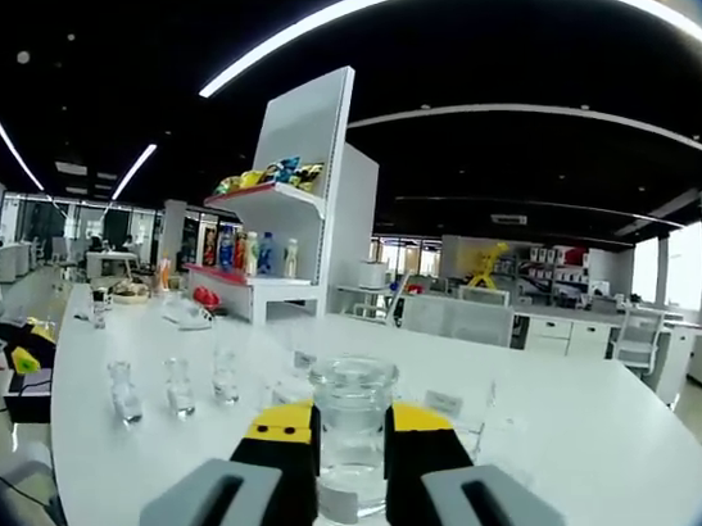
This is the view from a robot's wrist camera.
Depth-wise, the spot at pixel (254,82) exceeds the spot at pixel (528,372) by 1791 millimeters.
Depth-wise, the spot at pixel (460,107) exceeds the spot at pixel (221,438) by 2006 millimeters.
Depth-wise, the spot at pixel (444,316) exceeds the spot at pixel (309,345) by 315 millimeters.
